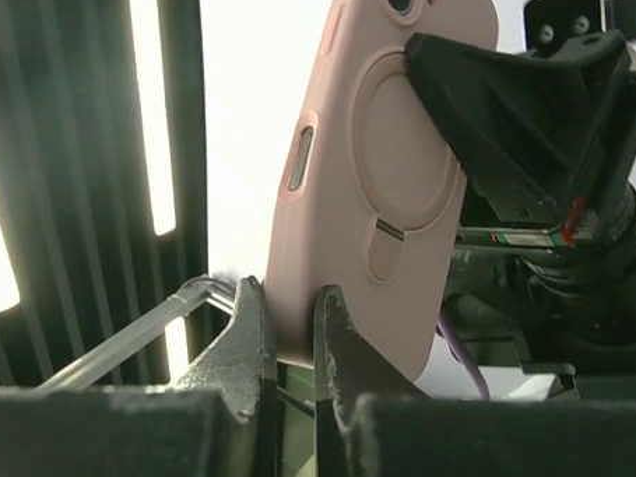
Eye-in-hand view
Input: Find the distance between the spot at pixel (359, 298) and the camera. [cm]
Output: 16.4 centimeters
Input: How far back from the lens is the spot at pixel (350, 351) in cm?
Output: 9.7 centimeters
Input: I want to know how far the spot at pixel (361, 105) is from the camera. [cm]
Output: 16.0 centimeters
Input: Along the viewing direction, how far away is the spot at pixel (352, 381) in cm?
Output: 8.4 centimeters
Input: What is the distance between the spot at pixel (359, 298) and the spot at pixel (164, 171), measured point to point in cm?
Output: 237.1 centimeters
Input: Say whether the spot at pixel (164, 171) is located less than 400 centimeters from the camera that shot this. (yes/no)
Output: yes
